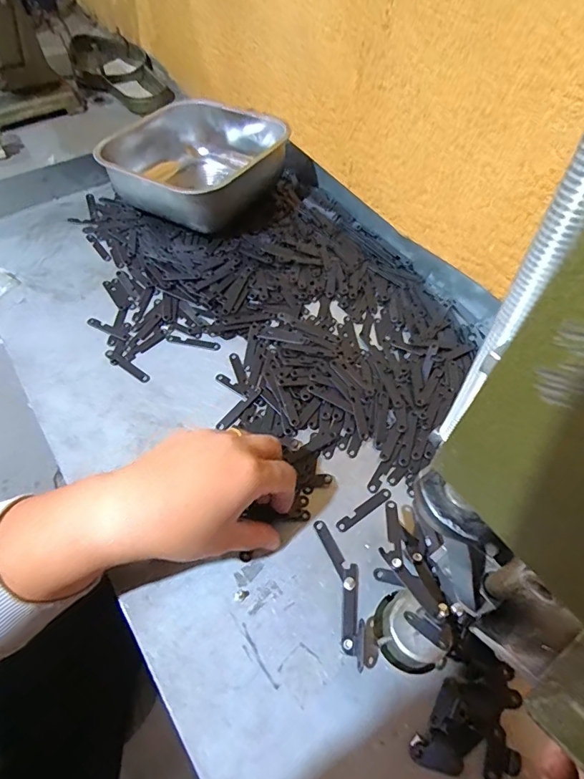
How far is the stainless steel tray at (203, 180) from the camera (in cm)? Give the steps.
Endpoints: (92, 153), (285, 153)
True size ≈ 22.8 cm
Size in the image = 285 − 92 = 193 px
Focal length ≈ 450 px
Depth = focal length × true size / size in the image = 450 × 22.8 / 193 = 53.2 cm
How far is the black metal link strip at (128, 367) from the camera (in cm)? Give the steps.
Endpoints: (106, 353), (149, 380)
True size ≈ 4.6 cm
Size in the image = √((149 − 106)² + (380 − 353)²) = 51 px
Depth = focal length × true size / size in the image = 450 × 4.6 / 51 = 40.6 cm
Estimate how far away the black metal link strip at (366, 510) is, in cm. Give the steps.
Endpoints: (337, 529), (389, 491)
True size ≈ 5.0 cm
Size in the image = √((389 − 337)² + (529 − 491)²) = 64 px
Depth = focal length × true size / size in the image = 450 × 5.0 / 64 = 35.2 cm
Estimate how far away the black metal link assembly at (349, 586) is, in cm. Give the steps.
Endpoints: (324, 522), (358, 670)
True size ≈ 10.4 cm
Size in the image = √((358 − 324)² + (670 − 522)²) = 152 px
Depth = focal length × true size / size in the image = 450 × 10.4 / 152 = 30.8 cm
